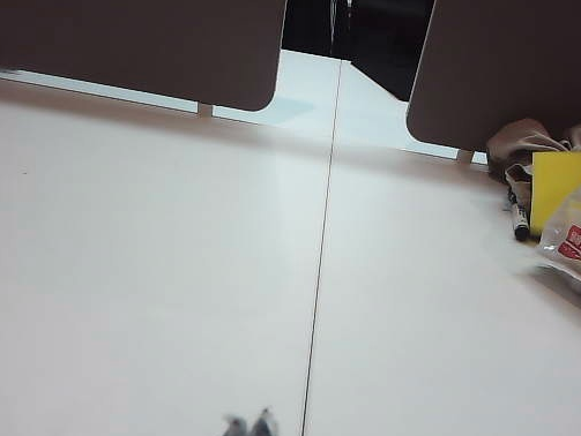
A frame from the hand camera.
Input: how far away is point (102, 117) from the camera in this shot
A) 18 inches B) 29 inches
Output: B
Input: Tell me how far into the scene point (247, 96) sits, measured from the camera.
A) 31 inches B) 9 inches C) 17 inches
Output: A
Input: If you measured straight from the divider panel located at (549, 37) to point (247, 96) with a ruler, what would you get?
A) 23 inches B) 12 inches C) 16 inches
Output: C
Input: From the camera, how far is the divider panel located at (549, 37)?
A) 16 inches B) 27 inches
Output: B
